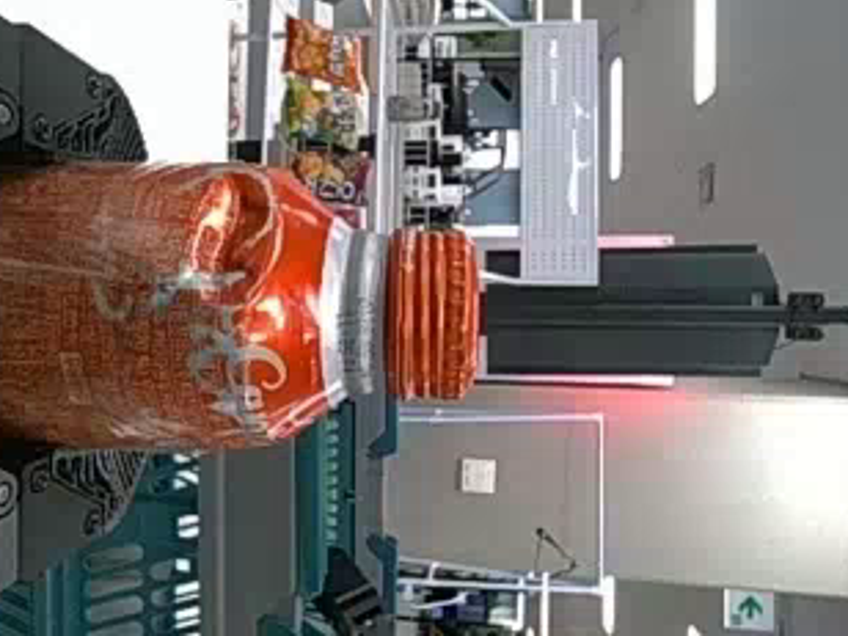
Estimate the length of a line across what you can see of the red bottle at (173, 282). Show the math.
True size ≈ 6.4 cm
Edges: (173, 169), (173, 447)
Apparent size = 447 - 169 = 278 px
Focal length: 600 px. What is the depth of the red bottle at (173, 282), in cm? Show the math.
Depth = focal length × true size / apparent size = 600 × 6.4 / 278 = 13.8 cm
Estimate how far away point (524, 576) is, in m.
2.023
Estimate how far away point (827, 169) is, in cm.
261.6
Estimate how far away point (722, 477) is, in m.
2.107
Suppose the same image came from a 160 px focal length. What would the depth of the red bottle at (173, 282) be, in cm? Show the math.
Depth = focal length × true size / apparent size = 160 × 6.4 / 278 = 3.7 cm
